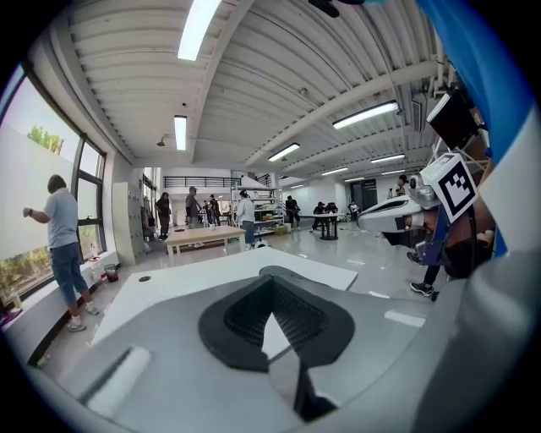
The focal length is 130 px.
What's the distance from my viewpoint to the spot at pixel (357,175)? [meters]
I'd estimate 5.434 meters.
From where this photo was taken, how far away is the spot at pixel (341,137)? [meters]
I'd estimate 3.055 meters.
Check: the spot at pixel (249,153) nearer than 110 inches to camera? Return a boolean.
false
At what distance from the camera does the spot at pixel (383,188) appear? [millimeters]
4961 millimeters from the camera.
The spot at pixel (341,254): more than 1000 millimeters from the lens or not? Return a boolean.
true
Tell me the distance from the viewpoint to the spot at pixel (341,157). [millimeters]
I'd say 4498 millimeters.
